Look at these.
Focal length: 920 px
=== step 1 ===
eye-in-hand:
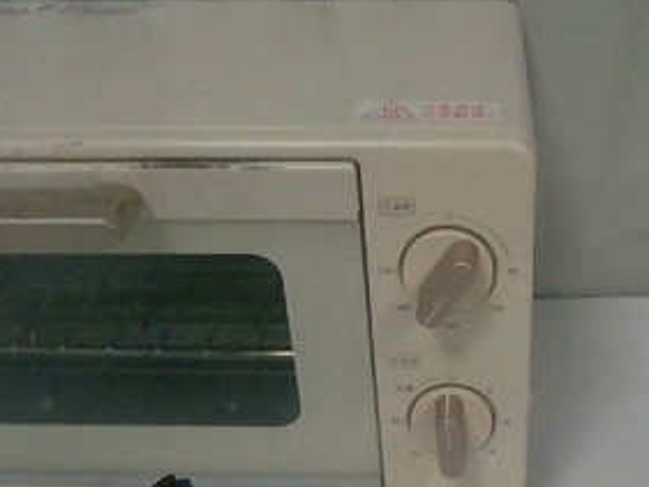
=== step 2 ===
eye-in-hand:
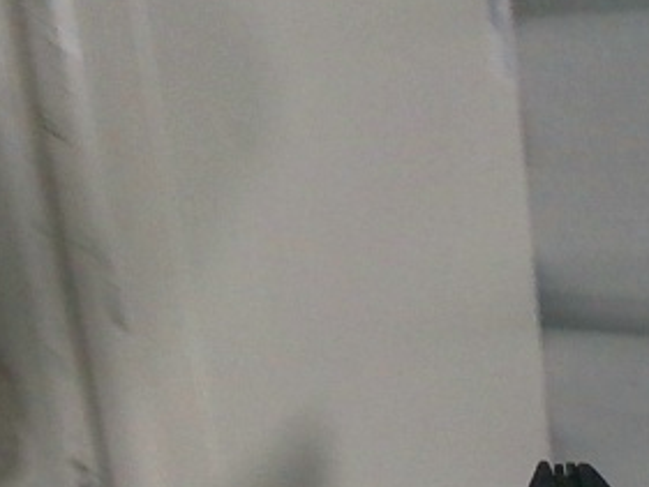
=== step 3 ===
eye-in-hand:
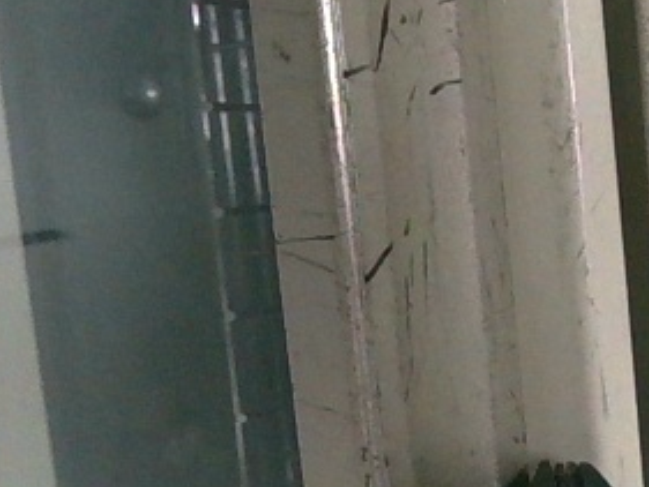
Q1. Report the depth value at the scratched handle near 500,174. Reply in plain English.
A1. 10 cm, roughly.

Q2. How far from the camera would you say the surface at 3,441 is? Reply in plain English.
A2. It's 24 cm away.

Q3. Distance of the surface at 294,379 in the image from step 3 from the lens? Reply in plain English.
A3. It's roughly 9 cm from the lens.

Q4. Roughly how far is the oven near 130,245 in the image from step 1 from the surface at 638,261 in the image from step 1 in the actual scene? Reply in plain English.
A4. About 35 cm, straight-line.

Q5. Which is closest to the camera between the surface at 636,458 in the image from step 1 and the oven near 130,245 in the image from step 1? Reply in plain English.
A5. the oven near 130,245 in the image from step 1

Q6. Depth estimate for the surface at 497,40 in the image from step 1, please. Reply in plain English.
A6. Roughly 43 cm from the viewpoint.

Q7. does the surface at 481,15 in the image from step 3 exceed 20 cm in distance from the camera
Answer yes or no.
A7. No

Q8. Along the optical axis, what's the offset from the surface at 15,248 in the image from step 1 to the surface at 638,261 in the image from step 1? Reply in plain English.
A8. About 24 cm.

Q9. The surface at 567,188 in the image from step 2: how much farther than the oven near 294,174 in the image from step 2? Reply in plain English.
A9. 13 cm more distance.

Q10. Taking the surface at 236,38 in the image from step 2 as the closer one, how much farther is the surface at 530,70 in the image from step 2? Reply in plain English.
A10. 15 cm more distance.

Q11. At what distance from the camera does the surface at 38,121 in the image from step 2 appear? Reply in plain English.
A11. Roughly 11 cm.

